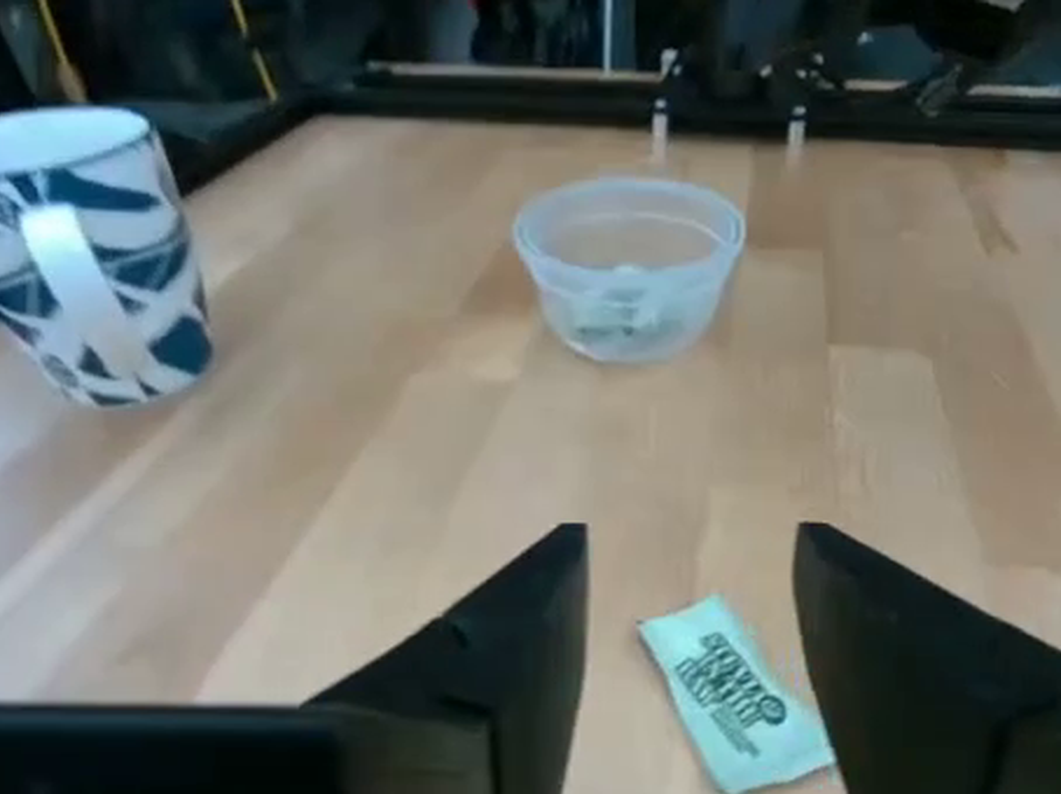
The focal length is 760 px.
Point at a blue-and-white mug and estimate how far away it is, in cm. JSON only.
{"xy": [40, 185], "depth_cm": 26.4}
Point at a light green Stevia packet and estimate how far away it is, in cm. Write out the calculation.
Pixel: (756, 734)
Endpoints: (697, 606), (781, 783)
Span in pixels = √((781 - 697)² + (783 - 606)²) = 196 px
Physical span ≈ 5.8 cm
Distance from the camera = focal length × physical span / span in pixels = 760 × 5.8 / 196 = 22.5 cm
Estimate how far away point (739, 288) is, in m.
0.410
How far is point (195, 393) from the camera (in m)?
0.339
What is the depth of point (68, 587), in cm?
25.2
